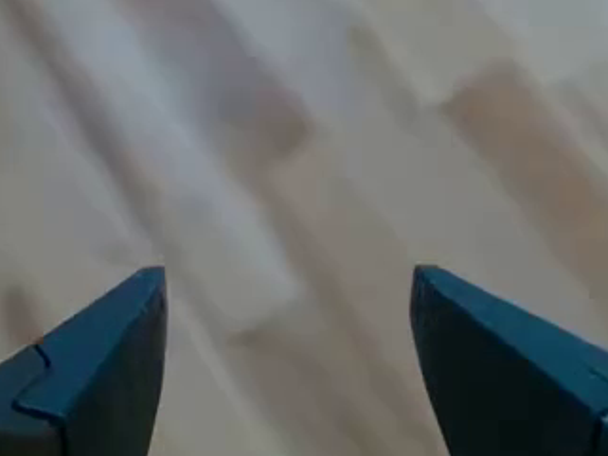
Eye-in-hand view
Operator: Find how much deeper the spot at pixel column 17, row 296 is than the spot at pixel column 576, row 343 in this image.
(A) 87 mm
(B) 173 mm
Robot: (B) 173 mm
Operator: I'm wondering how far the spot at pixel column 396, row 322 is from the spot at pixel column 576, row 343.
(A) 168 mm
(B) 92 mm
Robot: (A) 168 mm
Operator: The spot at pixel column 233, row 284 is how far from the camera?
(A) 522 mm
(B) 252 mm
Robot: (B) 252 mm
